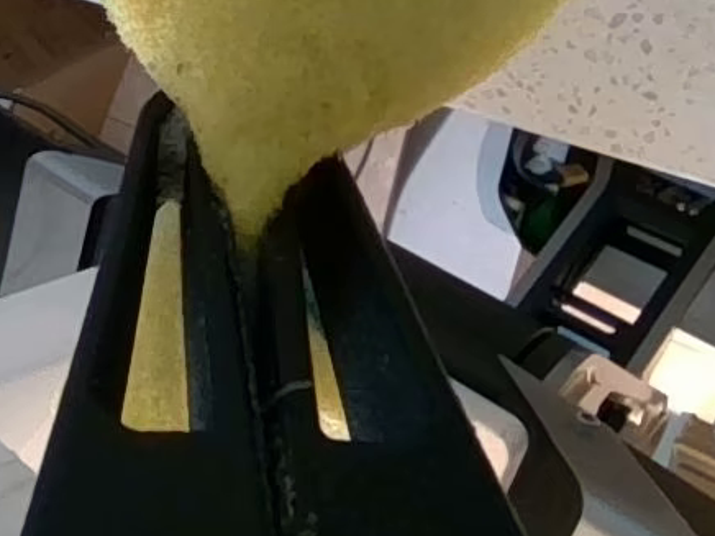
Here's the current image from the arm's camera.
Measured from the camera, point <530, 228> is 1.16 metres away.
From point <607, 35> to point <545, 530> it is 0.21 metres.
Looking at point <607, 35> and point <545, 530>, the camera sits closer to point <607, 35>.
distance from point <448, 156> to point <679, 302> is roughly 0.32 metres
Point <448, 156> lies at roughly 1.20 metres from the camera.
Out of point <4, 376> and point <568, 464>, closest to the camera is point <4, 376>.
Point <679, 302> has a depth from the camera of 0.97 metres.
